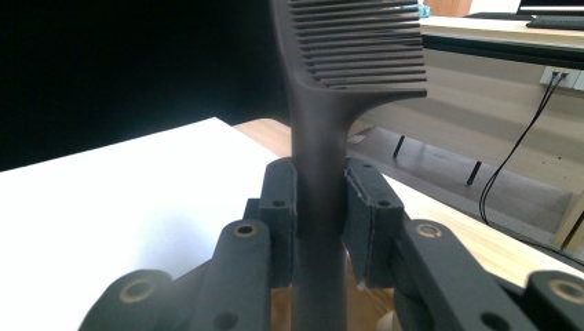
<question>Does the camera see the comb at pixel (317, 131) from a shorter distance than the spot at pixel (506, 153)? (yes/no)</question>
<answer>yes</answer>
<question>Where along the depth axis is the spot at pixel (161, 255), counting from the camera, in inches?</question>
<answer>Approximately 9 inches.</answer>
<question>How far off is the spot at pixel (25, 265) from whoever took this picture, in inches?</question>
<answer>Around 9 inches.</answer>
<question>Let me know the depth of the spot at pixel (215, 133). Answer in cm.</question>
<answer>Maybe 44 centimeters.</answer>
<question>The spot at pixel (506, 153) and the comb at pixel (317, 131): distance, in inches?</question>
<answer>About 53 inches.</answer>
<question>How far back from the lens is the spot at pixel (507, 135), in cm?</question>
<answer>Roughly 112 centimeters from the viewpoint.</answer>
